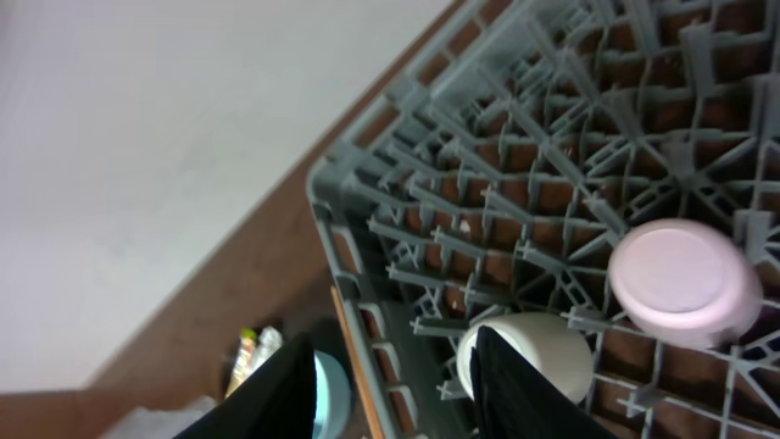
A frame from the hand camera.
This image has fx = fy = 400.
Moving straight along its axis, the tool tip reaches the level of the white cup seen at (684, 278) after 9.6 centimetres.
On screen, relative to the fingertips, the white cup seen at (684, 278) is higher.
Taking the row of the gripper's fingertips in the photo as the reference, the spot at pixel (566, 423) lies below it.
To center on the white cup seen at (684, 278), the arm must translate right.
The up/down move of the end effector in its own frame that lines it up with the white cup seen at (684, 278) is 3.8 centimetres down.
